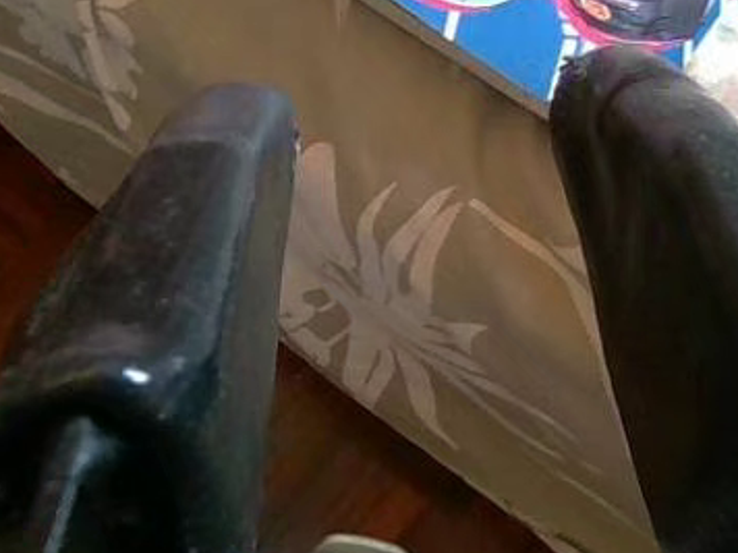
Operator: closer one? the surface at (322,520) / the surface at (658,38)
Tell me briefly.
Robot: The surface at (658,38), I think.
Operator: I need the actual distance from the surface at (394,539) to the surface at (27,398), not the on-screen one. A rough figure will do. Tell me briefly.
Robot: About 62 cm.
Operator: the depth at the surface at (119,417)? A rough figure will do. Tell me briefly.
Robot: 7 cm, roughly.
